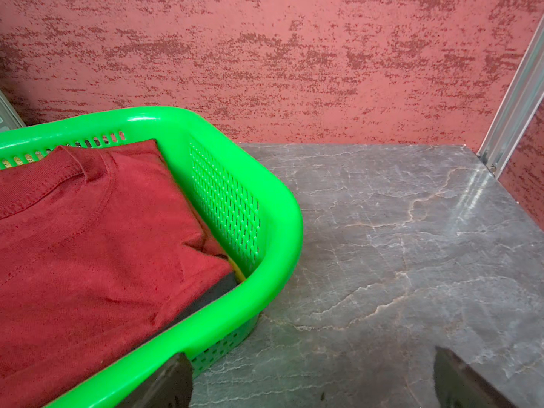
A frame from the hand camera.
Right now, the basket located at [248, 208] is 11.9 centimetres from the gripper tips.
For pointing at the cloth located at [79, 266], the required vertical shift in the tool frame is down.
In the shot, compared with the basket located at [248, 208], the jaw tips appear lower.
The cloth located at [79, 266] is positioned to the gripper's left.
